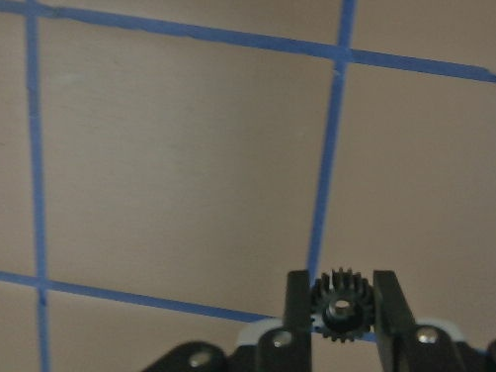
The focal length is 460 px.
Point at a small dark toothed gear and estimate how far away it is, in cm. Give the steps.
Position in the image: (341, 295)
Edges: (342, 270), (342, 341)
Apparent size = 341 - 270 = 71 px
Real size ~ 2.2 cm
Distance = focal length * real size / apparent size = 460 * 2.2 / 71 = 14.3 cm
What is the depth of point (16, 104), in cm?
37.1
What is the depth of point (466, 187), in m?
0.362
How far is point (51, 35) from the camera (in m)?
0.353
